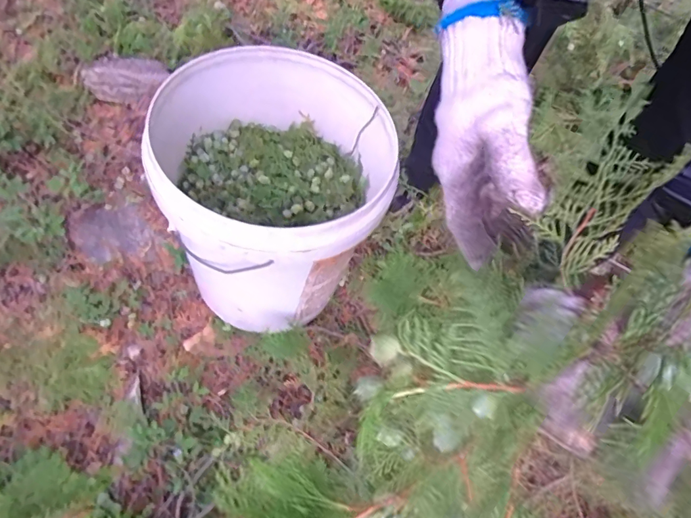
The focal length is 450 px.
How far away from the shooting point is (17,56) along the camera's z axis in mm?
986

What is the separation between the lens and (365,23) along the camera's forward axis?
118.9 centimetres

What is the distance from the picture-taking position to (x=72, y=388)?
0.707 metres

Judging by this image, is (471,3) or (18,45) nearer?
(471,3)

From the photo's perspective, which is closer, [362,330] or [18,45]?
[362,330]

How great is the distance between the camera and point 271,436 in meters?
0.648

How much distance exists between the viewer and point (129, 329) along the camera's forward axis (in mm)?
778

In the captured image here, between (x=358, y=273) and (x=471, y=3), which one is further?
(x=358, y=273)

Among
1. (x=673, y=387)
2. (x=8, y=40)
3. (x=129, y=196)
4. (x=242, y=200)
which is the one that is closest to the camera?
(x=673, y=387)

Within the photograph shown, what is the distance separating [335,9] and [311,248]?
93.7 centimetres

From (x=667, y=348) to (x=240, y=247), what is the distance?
386mm

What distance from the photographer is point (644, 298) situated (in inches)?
10.38

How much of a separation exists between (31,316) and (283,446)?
1.573 ft

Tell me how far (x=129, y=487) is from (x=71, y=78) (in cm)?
81.3

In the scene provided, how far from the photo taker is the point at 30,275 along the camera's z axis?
78.2cm

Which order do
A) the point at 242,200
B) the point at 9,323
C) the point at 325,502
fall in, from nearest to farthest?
the point at 325,502 < the point at 242,200 < the point at 9,323

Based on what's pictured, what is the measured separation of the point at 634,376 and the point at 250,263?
0.383 m

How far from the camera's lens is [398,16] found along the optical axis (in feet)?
3.928

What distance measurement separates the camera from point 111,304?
764 mm

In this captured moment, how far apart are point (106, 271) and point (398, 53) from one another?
872mm

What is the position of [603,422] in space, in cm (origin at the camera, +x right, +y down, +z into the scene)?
(14.0, 8.8, 24.6)

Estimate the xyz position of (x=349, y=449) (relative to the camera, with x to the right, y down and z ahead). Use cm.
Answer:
(0.6, 28.3, 67.5)

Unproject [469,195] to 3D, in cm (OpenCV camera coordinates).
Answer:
(9.1, -4.7, 33.6)
